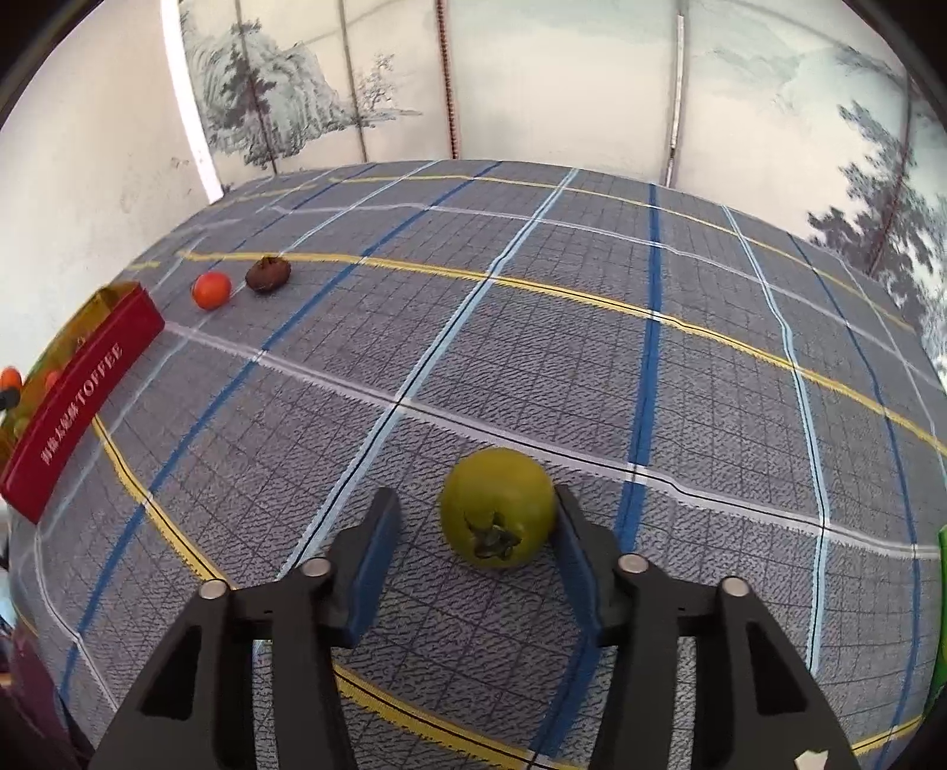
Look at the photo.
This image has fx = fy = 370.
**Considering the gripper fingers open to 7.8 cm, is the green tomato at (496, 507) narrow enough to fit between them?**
yes

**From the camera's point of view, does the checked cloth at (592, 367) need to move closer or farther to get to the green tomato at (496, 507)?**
closer

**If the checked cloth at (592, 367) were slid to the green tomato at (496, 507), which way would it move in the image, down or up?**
down

